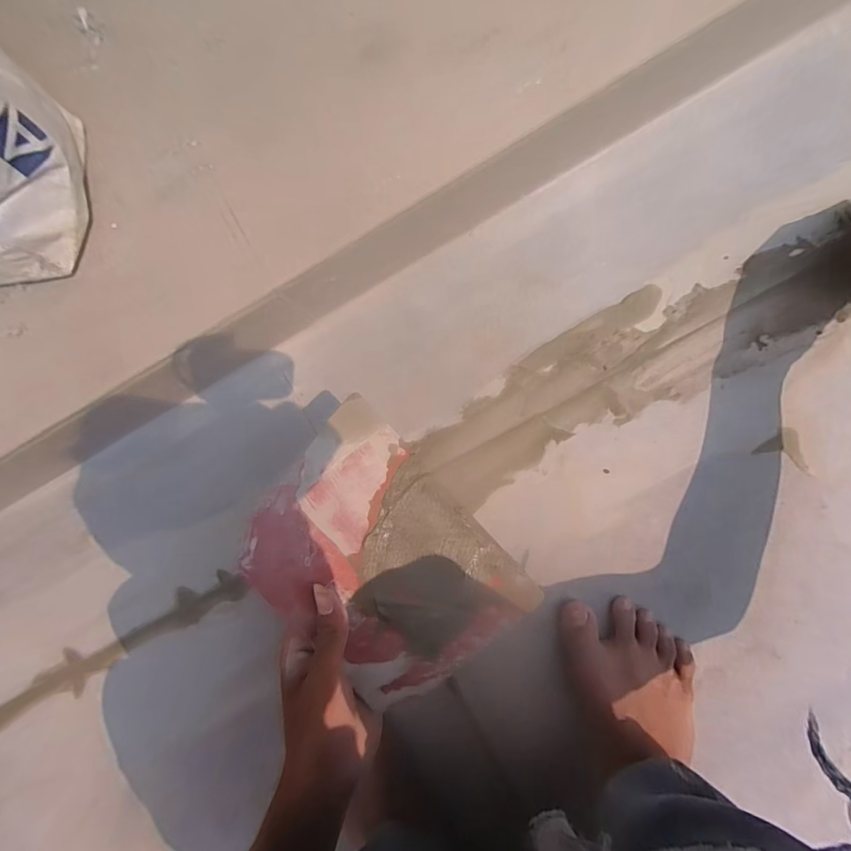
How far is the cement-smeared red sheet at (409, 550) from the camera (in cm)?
31.2
